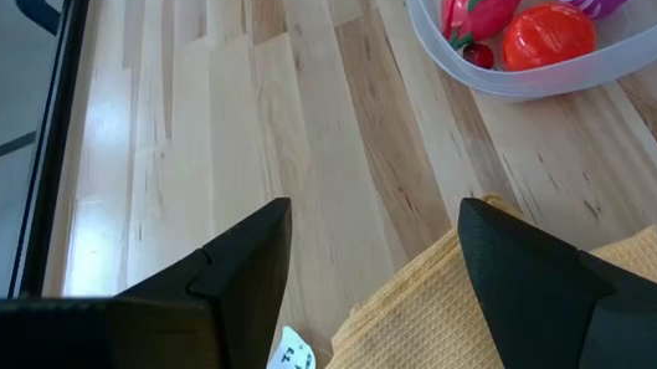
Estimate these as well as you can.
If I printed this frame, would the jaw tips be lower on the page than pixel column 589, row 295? no
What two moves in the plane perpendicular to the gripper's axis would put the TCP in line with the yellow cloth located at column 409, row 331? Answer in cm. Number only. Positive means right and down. [2.3, 11.1]
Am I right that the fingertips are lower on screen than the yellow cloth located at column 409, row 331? no
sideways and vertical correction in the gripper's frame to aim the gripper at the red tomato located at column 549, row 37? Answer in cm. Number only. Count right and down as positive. [11.6, -3.6]
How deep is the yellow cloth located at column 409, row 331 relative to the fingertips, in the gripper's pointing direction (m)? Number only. 0.073
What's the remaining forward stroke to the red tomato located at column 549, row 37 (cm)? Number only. 16.3
